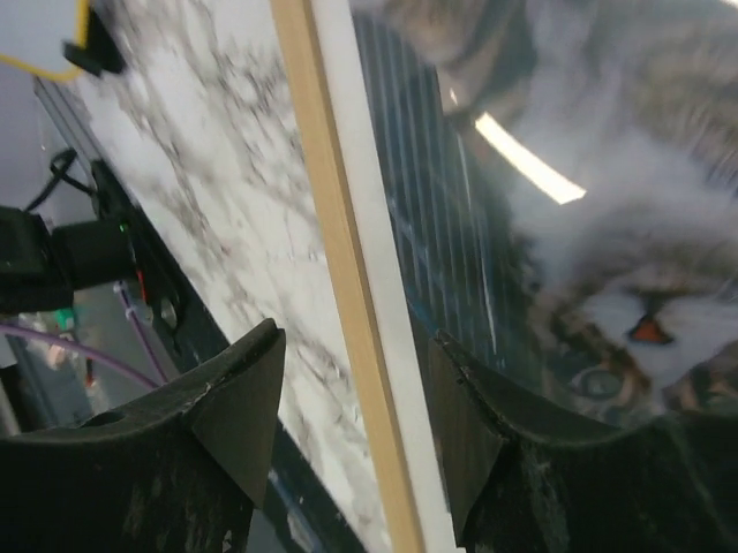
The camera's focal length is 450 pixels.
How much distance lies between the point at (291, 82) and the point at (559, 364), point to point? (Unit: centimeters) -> ~17.8 centimeters
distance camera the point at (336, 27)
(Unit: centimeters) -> ~19.9 centimeters
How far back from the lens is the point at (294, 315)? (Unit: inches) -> ~11.3 inches
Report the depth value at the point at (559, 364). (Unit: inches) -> ~6.6 inches
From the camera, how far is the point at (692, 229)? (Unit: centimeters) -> ~12.8 centimeters
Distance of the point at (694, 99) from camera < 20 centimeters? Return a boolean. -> true
